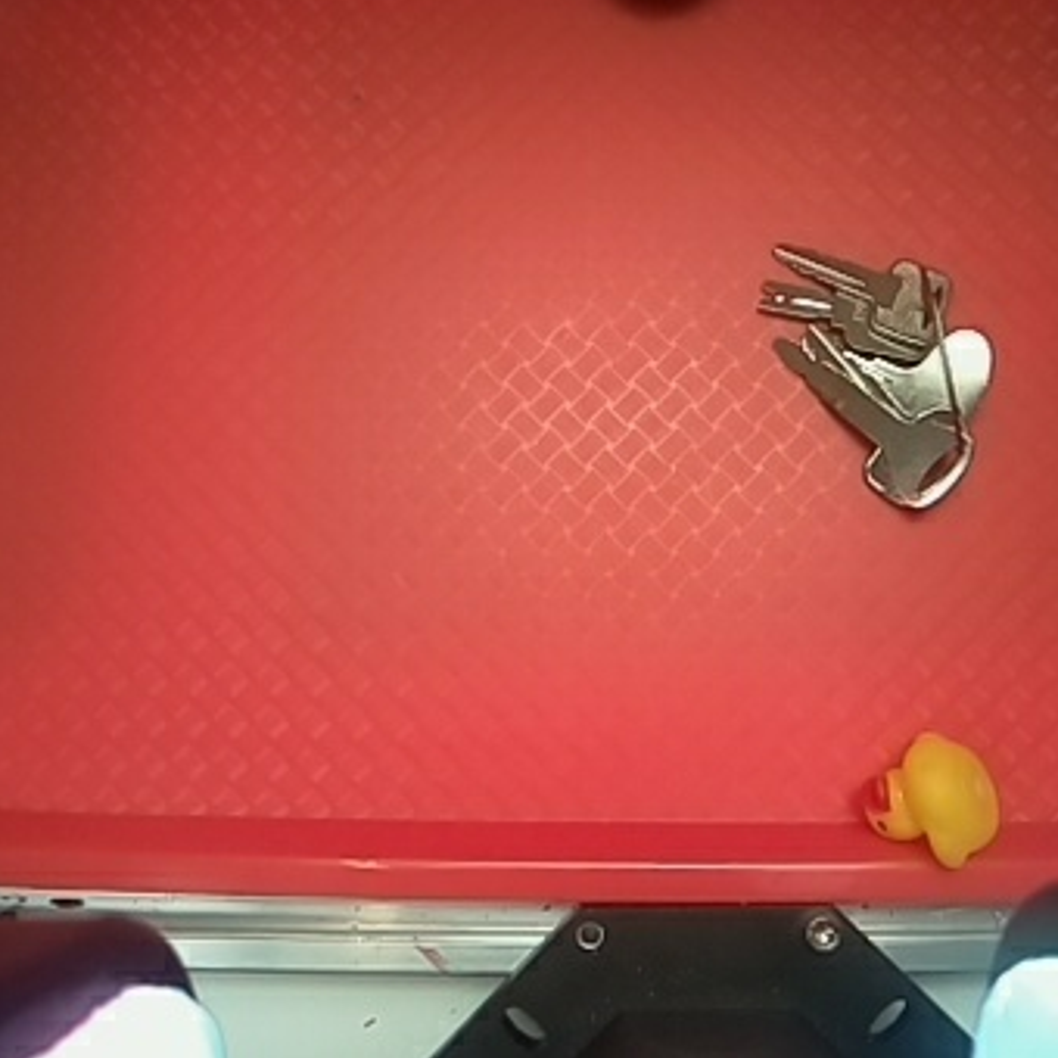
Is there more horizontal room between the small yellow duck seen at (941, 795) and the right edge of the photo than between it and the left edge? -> no
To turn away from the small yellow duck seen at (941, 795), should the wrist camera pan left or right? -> left
